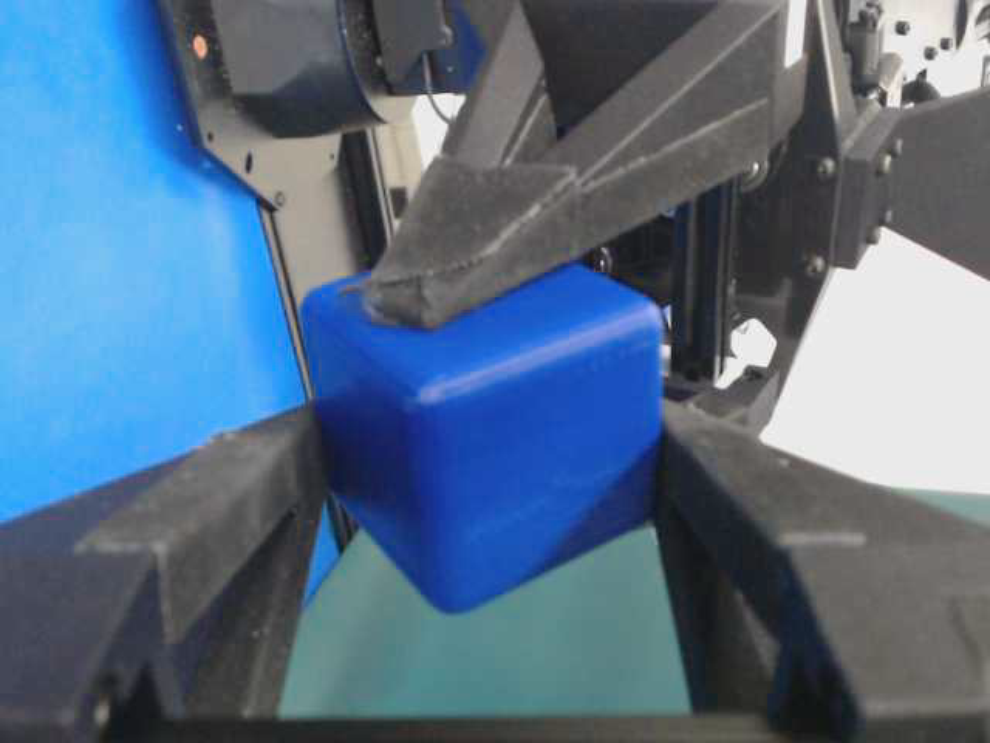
For this image, determine the depth of the blue block at (492, 437). Answer in millimetres. Number only.
Answer: 126
What's the actual width across the blue block at (492, 437), in millimetres? Number only.
Answer: 48
